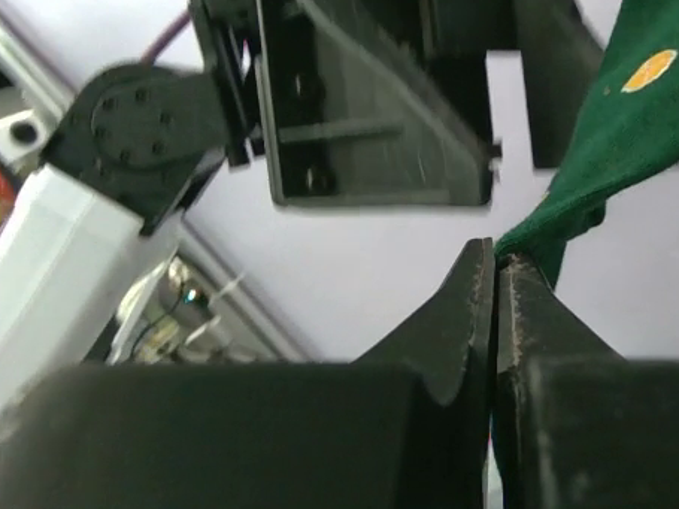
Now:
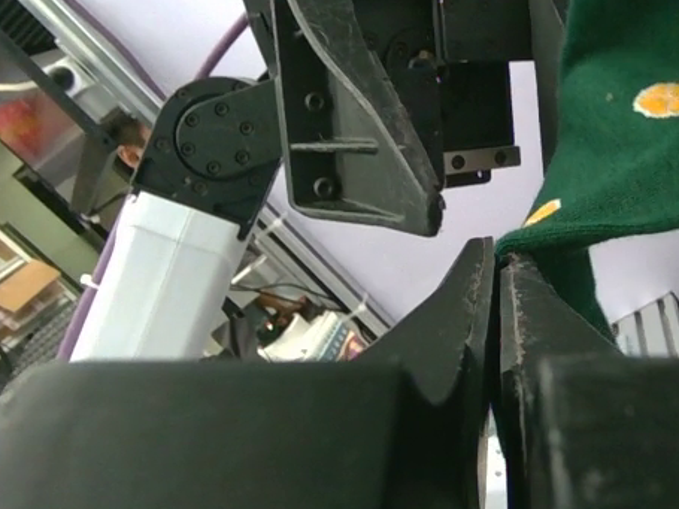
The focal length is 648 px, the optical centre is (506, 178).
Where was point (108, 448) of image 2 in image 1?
on the gripper
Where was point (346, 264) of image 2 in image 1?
[303, 330]
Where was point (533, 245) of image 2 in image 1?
on the gripper
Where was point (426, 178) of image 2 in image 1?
moved
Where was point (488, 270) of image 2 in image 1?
on the gripper
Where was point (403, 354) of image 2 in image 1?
on the gripper
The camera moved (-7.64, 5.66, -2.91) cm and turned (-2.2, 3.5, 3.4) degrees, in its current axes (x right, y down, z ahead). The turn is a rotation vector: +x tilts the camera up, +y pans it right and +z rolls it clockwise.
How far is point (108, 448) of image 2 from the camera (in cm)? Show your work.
Same point in image 1: it moves with the camera, so can't triangulate
Depth ≈ 3.1 cm
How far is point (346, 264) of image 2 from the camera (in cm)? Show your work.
Same point in image 1: (303, 330)
Lens distortion: small
Without the rotation = (303, 330) rotated by (2.2, -3.5, -3.4) degrees = (269, 320)
Parallax in x = 269 − 346 = -77 px
Pixels from centre = 269 − 506 = -237 px
Depth = (focal length × move right − pixels from centre × move ahead) / parallax = (648 × (-7.64) − (-237) × (-2.91)) / (-77) = (-4950.72 − 689.67) / (-77) = -5640.39 / (-77) = 73.3 cm
